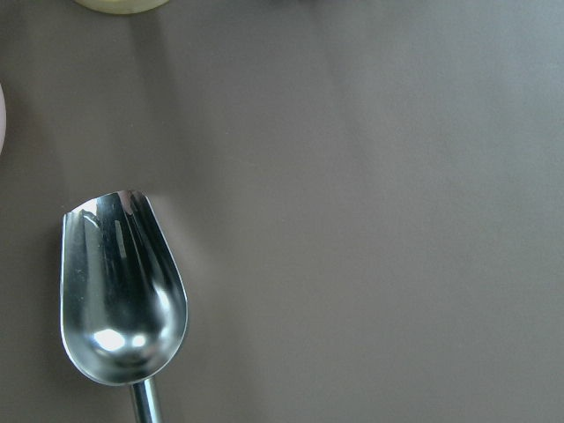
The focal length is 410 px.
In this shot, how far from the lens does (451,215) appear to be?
333 mm

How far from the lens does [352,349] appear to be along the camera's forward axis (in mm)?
336

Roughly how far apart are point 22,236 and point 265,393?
0.242 metres

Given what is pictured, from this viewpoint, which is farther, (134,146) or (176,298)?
(134,146)

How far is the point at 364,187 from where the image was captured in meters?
0.334

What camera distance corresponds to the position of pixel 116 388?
341mm

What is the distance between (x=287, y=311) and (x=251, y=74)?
0.197 metres

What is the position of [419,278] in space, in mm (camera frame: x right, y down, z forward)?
(112, 56, 334)

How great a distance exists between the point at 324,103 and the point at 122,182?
0.588 ft

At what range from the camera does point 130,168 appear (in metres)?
0.338

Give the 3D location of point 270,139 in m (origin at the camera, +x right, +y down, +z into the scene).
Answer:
(-0.010, -0.058, 0.335)

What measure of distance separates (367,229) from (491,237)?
101mm

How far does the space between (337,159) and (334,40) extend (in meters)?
0.097

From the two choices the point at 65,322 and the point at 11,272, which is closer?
the point at 65,322

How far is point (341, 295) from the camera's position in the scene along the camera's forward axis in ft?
1.100

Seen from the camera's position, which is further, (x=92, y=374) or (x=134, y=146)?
(x=134, y=146)

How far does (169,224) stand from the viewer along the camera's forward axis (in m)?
0.339

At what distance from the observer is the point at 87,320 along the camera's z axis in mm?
310

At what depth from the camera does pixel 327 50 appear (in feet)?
1.093

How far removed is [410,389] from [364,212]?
150mm

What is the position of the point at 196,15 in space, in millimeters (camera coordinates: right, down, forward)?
(-71, -160, 335)
